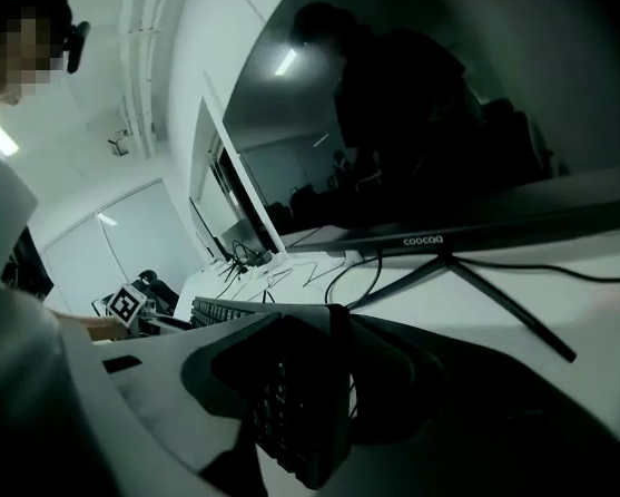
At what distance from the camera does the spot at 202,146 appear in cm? 117.8cm
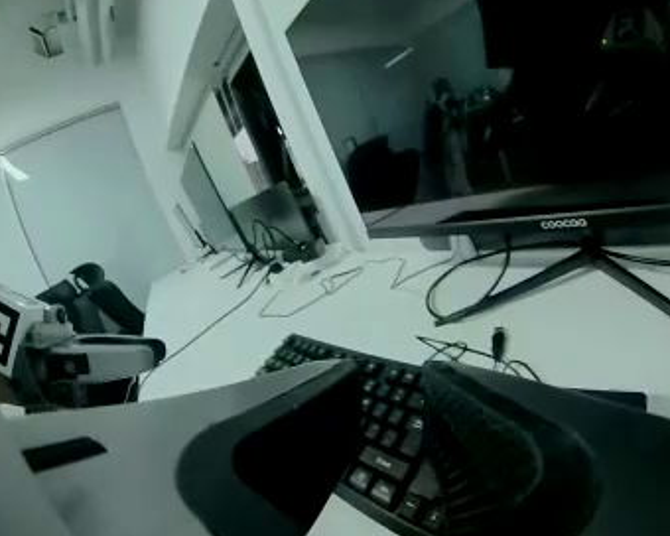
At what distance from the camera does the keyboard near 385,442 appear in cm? 23.7cm
